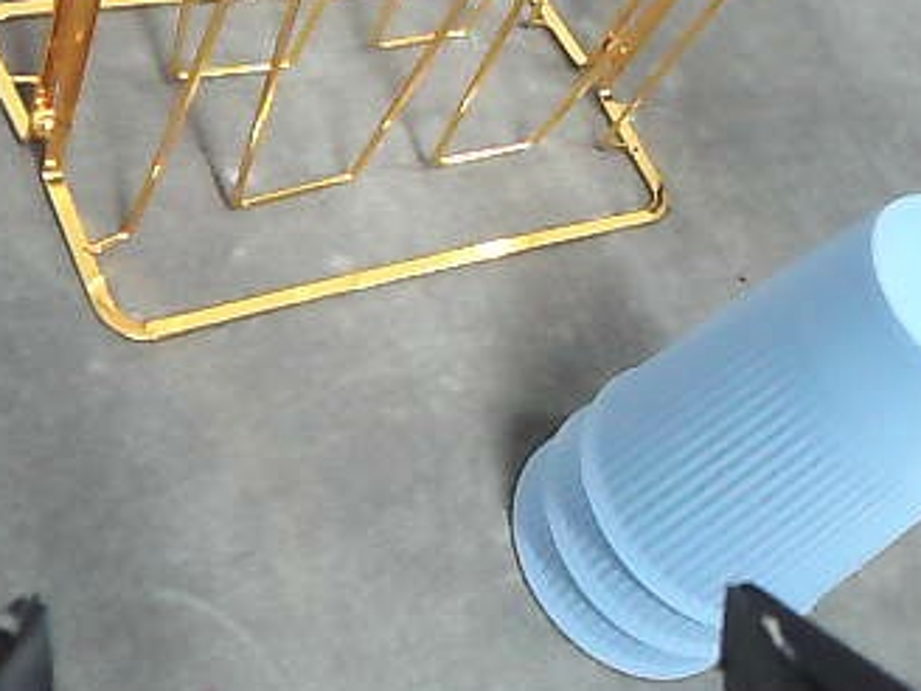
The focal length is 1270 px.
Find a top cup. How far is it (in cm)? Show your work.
Pixel: (874, 394)
Edges: (752, 290), (908, 527)
Size in the image = sqrt((908 - 752)^2 + (527 - 290)^2) = 284 px
Physical size: about 6.7 cm
Distance = focal length * physical size / size in the image = 1270 * 6.7 / 284 = 30.0 cm
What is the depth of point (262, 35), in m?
0.46
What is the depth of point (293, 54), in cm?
44.0
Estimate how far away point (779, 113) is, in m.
0.55
